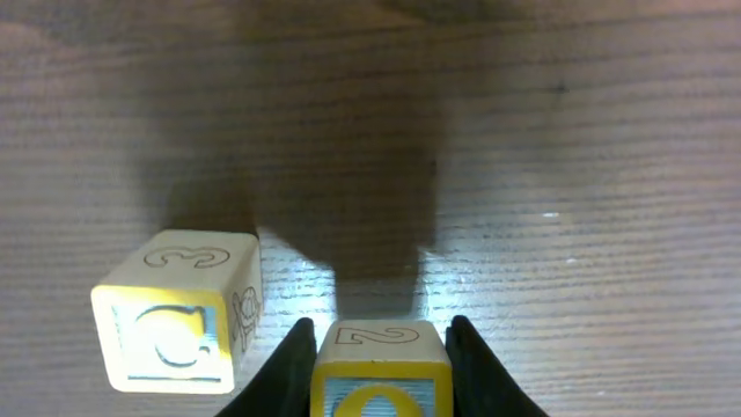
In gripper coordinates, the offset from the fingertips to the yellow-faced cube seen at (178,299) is 4 cm to the left, 2 cm up and 1 cm back.
